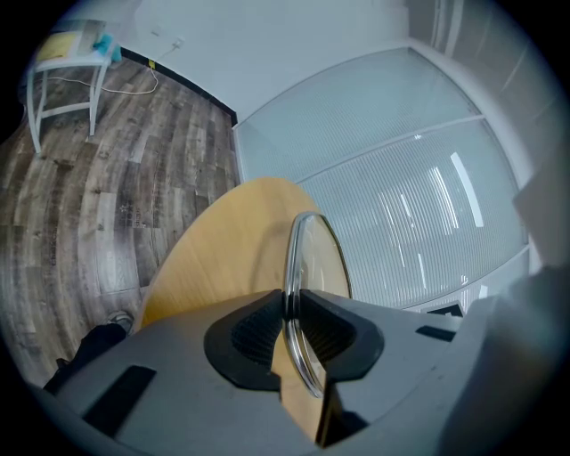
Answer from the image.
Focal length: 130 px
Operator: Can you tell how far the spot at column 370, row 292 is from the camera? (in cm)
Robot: Approximately 75.6 cm
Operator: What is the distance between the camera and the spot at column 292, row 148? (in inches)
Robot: Approximately 40.2 in
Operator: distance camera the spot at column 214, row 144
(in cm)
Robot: Approximately 105.1 cm
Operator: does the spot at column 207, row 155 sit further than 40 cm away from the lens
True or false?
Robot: True
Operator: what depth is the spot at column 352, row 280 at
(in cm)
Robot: Approximately 81.2 cm
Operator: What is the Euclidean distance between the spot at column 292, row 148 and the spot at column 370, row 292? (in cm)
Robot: Approximately 123.4 cm
